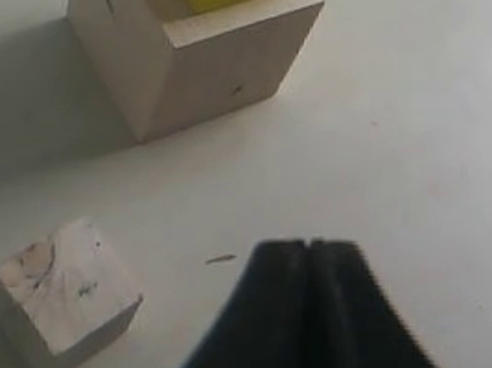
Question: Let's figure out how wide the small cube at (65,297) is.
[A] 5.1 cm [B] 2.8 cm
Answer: [A]

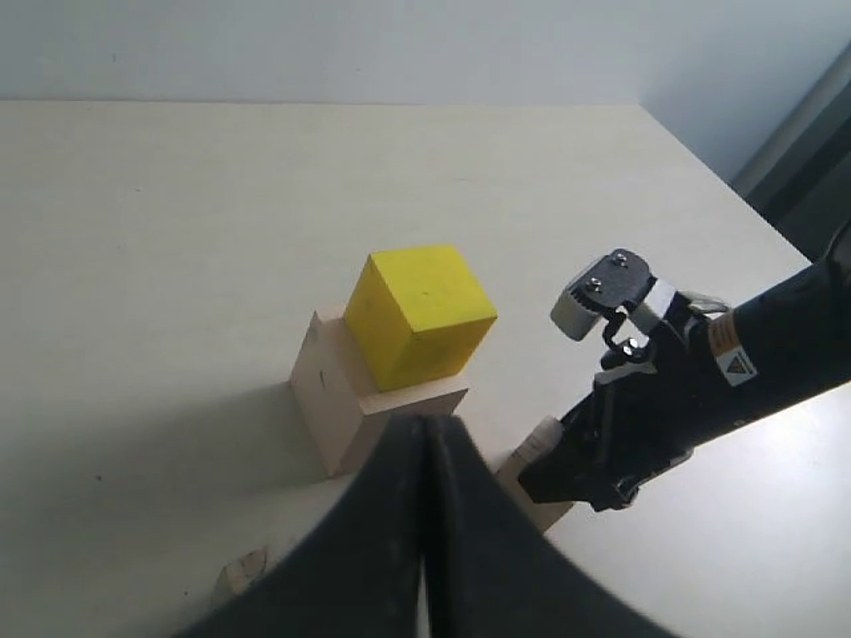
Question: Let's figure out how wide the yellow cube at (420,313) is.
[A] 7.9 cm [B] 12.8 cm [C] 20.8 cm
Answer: [A]

